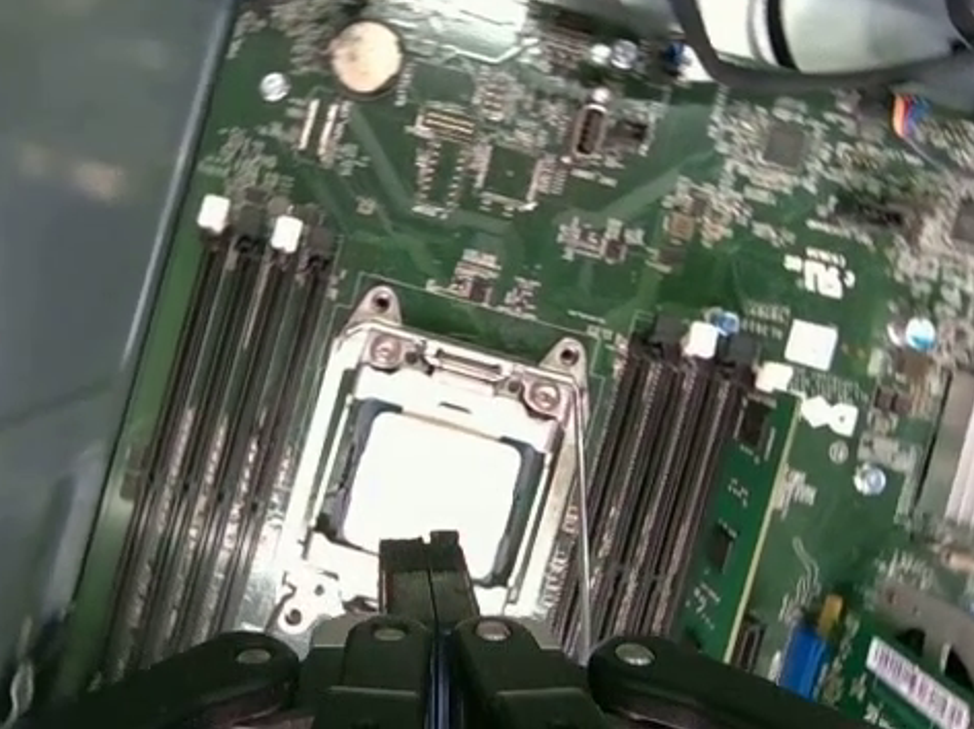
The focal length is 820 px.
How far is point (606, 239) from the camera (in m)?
0.234
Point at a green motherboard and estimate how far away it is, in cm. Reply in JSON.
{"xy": [789, 287], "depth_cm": 23.3}
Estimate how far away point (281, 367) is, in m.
0.234
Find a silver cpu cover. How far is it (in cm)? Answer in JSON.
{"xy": [433, 435], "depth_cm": 22.6}
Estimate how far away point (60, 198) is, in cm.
15.9
